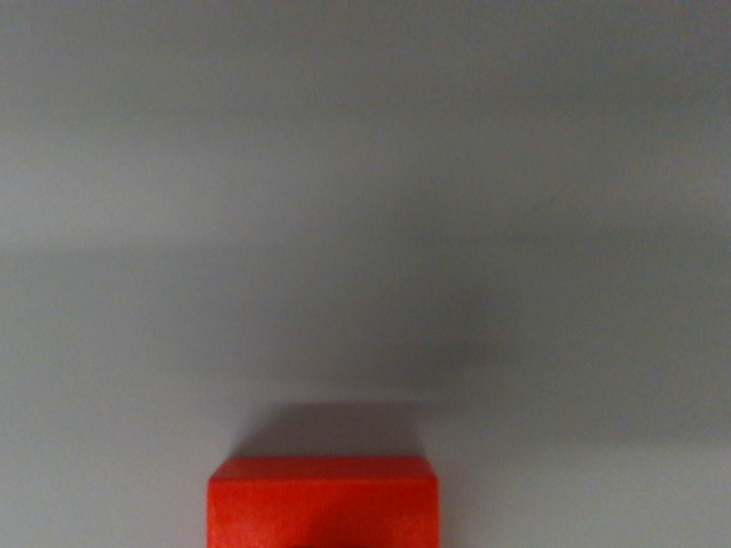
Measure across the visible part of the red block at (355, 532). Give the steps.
Actual size ~ 4.3 cm
Edges: (208, 532), (437, 532)
Size in the image = 437 - 208 = 229 px
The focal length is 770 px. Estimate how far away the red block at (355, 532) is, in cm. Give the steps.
Depth = focal length * actual size / size in the image = 770 * 4.3 / 229 = 14.5 cm
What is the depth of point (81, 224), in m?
0.166
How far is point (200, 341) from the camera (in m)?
0.166
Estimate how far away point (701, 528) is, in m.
0.166
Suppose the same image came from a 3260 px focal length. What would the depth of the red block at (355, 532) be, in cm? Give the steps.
Depth = focal length * actual size / size in the image = 3260 * 4.3 / 229 = 61.2 cm
